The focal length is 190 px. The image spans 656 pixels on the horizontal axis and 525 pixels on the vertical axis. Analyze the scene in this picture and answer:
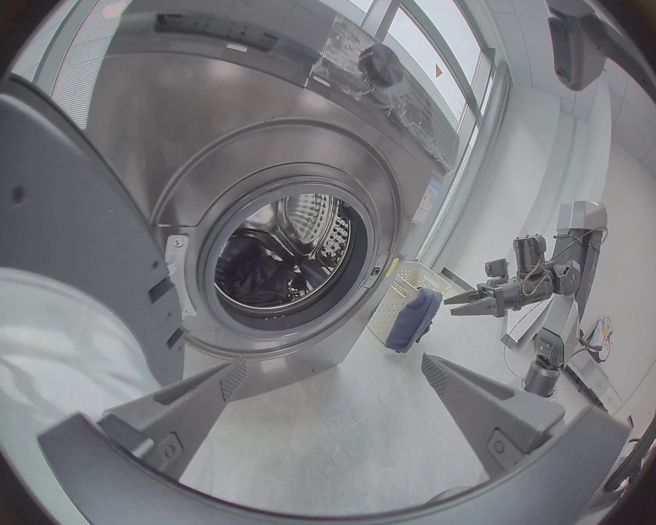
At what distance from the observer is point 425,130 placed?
0.819 ft

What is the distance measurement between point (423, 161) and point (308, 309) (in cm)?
40.0

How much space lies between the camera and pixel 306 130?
18.7cm

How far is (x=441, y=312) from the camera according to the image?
1.360 m

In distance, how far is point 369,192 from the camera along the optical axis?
11.57 inches

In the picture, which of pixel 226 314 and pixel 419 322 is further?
pixel 419 322

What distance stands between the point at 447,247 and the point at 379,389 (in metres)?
1.960

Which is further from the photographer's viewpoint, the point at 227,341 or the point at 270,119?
the point at 227,341

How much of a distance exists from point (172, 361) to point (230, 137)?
26.3 centimetres

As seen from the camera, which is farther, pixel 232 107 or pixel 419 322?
pixel 419 322

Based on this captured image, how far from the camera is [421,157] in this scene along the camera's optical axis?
29.0cm

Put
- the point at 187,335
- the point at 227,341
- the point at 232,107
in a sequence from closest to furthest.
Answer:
the point at 232,107 → the point at 187,335 → the point at 227,341

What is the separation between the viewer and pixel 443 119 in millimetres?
265

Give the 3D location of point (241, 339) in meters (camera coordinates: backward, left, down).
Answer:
(-0.319, 0.164, 0.145)

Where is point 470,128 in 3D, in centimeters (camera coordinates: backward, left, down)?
(-137.1, -147.3, -141.2)

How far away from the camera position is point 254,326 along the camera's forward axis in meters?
0.341

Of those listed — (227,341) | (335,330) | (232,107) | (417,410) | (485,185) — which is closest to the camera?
(232,107)

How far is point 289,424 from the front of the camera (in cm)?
43.6

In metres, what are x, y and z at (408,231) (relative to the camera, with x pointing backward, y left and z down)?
(-0.403, -0.182, -0.071)

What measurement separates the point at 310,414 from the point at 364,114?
73.5 centimetres

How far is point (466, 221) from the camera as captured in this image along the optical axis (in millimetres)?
1868

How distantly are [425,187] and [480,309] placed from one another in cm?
25.9

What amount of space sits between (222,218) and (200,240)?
0.126ft
